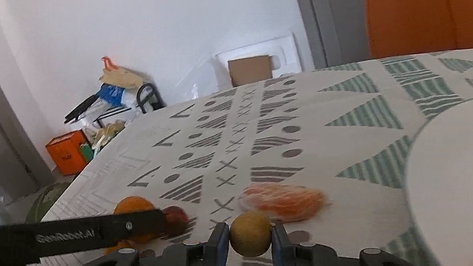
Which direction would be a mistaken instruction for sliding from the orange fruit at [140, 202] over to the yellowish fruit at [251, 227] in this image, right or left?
left
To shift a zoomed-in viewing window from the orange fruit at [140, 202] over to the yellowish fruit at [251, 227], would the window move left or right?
right
